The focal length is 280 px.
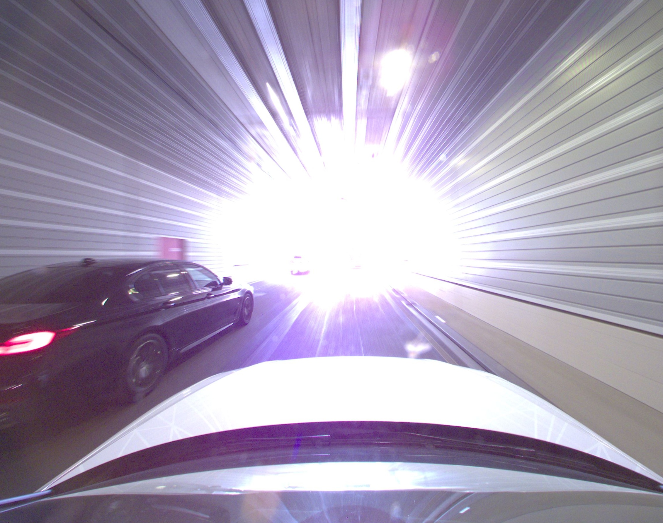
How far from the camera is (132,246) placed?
25.8ft

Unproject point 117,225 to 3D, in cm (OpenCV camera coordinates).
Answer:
(-535, -91, 739)

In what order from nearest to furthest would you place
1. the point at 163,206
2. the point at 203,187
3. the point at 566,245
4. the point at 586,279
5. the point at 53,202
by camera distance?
the point at 586,279, the point at 566,245, the point at 53,202, the point at 163,206, the point at 203,187

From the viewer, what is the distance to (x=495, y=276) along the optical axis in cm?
519

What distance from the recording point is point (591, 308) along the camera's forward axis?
3.14 meters

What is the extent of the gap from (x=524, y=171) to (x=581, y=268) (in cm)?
175

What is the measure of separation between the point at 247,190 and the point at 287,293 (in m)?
8.02

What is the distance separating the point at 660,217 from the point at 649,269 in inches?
18.2

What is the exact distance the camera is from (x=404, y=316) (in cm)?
662

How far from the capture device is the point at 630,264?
2639 millimetres

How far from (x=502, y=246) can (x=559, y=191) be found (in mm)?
1556

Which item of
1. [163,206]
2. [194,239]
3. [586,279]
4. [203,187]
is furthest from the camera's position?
[203,187]

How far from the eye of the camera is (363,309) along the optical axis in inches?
292

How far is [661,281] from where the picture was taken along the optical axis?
2379 mm

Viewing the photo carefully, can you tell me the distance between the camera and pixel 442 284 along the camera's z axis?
8.26 m

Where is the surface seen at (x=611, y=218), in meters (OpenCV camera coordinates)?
(2.94, -0.45, 2.81)

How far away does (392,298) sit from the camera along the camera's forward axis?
914cm

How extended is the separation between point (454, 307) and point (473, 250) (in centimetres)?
186

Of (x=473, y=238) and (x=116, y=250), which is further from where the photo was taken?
(x=116, y=250)

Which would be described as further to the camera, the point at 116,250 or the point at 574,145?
the point at 116,250

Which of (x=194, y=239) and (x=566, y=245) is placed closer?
(x=566, y=245)

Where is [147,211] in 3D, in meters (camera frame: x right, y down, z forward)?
(-5.27, -1.43, 8.43)

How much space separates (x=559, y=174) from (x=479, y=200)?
2215 millimetres
